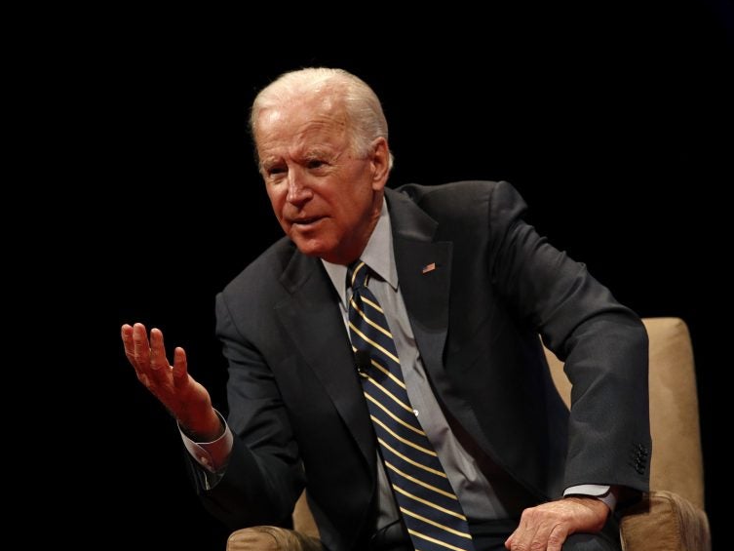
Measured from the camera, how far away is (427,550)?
4527 millimetres

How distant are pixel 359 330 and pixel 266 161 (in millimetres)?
451

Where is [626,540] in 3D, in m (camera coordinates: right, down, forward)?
(0.51, 0.52, 4.10)

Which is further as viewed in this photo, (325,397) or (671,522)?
(325,397)

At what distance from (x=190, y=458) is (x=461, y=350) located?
66 cm

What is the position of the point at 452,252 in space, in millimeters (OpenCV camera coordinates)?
(199, -54, 4836)

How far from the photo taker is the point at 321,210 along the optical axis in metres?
4.67

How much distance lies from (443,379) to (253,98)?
2.05 m

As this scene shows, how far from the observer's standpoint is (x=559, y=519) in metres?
3.86

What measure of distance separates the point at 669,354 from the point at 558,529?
158 centimetres

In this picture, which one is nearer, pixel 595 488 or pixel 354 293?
pixel 595 488

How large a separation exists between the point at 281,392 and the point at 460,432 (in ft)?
1.55

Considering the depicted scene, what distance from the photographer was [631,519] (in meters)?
4.10

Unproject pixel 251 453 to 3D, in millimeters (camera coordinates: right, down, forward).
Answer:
(-254, 394, 4621)

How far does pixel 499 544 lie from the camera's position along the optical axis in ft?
14.9

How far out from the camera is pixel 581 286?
4597 mm

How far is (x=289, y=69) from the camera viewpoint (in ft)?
21.0

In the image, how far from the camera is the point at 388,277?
16.0 feet

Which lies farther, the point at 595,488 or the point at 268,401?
the point at 268,401

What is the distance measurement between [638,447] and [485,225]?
0.85 metres

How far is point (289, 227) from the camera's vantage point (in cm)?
471
